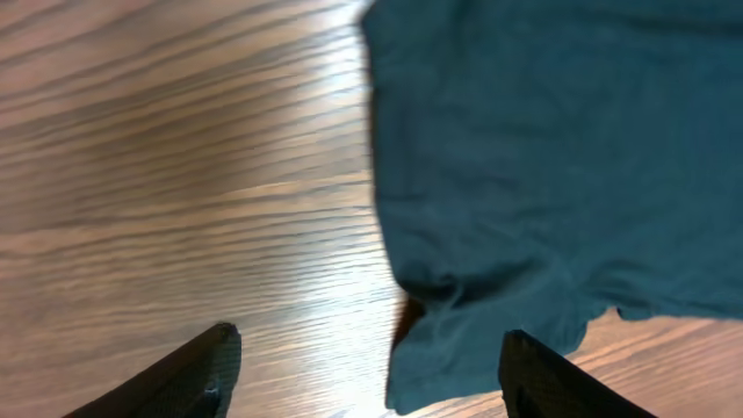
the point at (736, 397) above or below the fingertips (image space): Below.
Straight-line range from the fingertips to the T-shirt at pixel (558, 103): 17 centimetres.
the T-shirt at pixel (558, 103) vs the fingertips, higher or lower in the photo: Higher.
